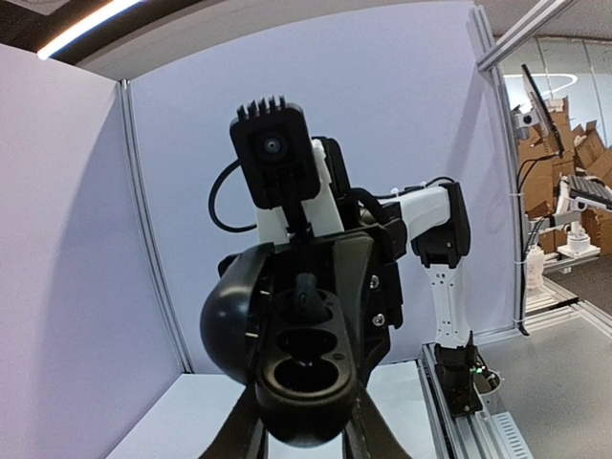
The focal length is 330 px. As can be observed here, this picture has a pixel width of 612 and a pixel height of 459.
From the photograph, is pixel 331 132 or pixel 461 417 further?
pixel 331 132

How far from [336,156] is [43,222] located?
0.64 metres

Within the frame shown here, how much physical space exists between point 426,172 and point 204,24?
240.8 centimetres

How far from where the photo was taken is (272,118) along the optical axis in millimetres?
146

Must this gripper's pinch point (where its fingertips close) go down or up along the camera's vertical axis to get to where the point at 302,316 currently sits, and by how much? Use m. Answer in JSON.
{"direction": "up", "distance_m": 0.026}

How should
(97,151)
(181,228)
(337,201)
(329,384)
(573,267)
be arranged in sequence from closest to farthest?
1. (329,384)
2. (337,201)
3. (97,151)
4. (181,228)
5. (573,267)

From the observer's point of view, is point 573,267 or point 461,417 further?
point 573,267

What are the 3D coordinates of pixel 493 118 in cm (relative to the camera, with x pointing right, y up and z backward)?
(48.7, 27.4, -70.7)

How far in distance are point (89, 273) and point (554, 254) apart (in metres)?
1.66

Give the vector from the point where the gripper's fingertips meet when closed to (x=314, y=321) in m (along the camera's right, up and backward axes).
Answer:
(0.003, 0.024, 0.000)

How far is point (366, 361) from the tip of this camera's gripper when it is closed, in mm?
57

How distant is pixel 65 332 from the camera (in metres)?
0.54

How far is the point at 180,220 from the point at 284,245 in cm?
78.7

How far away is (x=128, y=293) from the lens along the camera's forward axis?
785mm

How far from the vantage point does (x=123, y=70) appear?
7.885 feet

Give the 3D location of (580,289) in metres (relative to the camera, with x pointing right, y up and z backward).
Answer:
(0.970, -0.224, -0.838)

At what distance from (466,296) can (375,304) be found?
75.8 centimetres

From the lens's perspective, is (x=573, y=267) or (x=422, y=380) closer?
(x=422, y=380)

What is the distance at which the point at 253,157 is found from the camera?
0.514 ft

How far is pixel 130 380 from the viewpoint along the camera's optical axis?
0.70 meters

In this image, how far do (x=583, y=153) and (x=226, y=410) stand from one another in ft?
14.26

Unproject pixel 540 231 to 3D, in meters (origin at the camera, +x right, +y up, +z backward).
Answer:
(0.635, -0.018, -0.715)

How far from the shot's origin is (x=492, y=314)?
30.83 inches

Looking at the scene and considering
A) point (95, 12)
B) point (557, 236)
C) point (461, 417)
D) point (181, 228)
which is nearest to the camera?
point (461, 417)

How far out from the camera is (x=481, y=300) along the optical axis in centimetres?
78.3

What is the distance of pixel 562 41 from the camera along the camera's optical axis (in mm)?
2945

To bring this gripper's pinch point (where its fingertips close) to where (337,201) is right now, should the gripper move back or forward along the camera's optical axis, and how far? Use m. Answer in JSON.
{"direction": "forward", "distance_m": 0.174}
